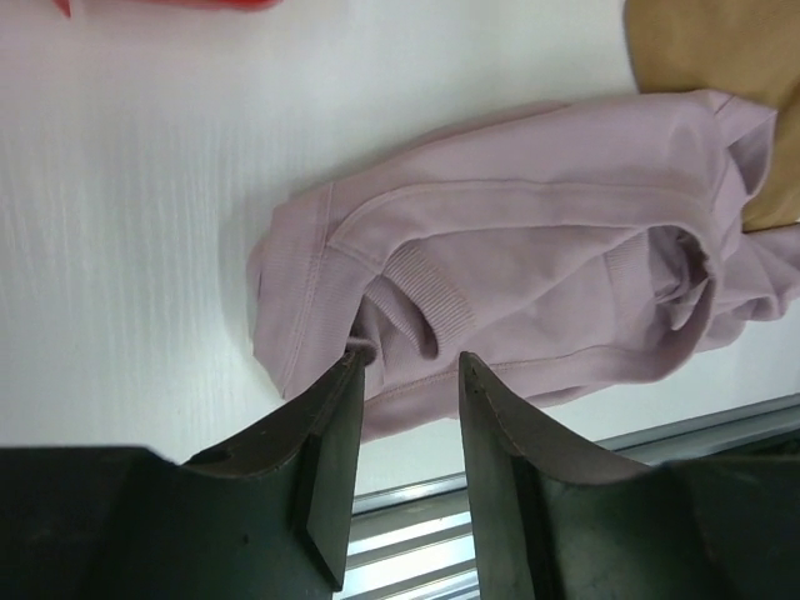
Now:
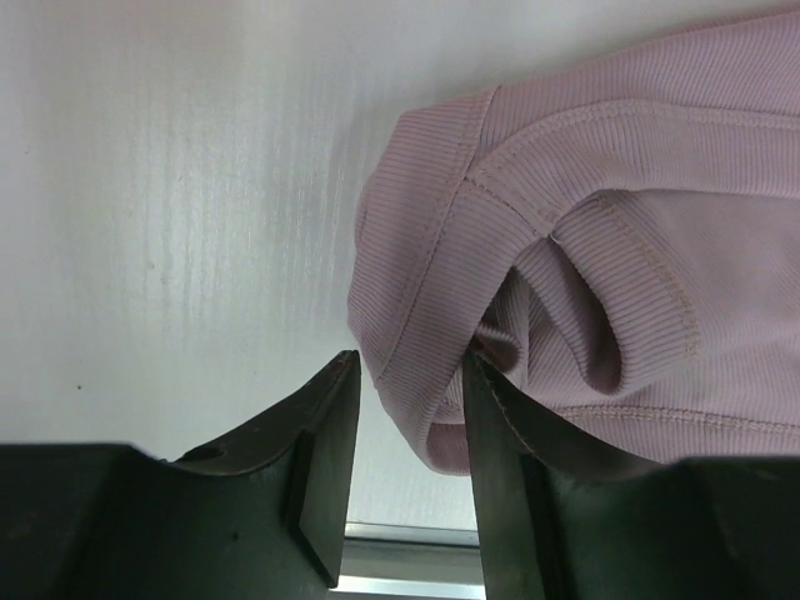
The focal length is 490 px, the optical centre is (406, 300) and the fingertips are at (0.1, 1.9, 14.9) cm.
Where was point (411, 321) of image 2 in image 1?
[304, 345]
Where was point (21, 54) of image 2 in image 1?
out of view
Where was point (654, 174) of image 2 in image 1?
[435, 226]
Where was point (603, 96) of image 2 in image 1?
[398, 184]
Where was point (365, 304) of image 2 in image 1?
[271, 338]
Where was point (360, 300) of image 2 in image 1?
[267, 336]
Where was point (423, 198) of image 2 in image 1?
[300, 262]
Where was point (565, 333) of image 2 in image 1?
[402, 330]
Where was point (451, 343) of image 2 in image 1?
[332, 354]
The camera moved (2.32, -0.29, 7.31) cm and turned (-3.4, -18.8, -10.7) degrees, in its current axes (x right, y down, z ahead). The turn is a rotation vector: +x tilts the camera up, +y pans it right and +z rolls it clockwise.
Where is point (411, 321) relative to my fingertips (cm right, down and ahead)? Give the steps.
Same point in image 1: (304, 345)
Lens distortion: small
Without the rotation = (304, 345) rotated by (3.4, 18.8, 10.7) degrees = (462, 311)
Disparity in x = 462 - 411 = 51 px
Pixels from centre = 462 - 406 = 56 px
Depth = (focal length * move right - pixels from centre * move ahead) / disparity = (490 * 2.32 - 56 * 7.31) / 51 = (1136.8 - 409.36) / 51 = 727.44 / 51 = 14.3 cm
Right of the camera = (x - centre x) * depth / focal length = (411 - 406) * 14.3 / 490 = 0.1 cm
Down from the camera = (y - centre y) * depth / focal length = (321 - 300) * 14.3 / 490 = 0.6 cm
From the fingertips = (right, down, depth) - fingertips = (0.1, 0.6, 14.3) - (0.1, 1.9, 14.9) = (0.0, -1.3, -0.6) cm
Would closing now pinch that exact spot? maybe
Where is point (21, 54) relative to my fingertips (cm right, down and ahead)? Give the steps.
Same point in image 1: out of view, so can't triangulate
Depth by eye ~ 15.0 cm
Right of the camera = (x - centre x) * depth / focal length = (21 - 406) * 15.0 / 490 = -11.8 cm
Down from the camera = (y - centre y) * depth / focal length = (54 - 300) * 15.0 / 490 = -7.5 cm
From the fingertips = (right, down, depth) - fingertips = (-11.8, -7.5, 15.0) - (0.1, 1.9, 14.9) = (-11.9, -9.4, 0.1) cm
Would closing now pinch that exact spot? no
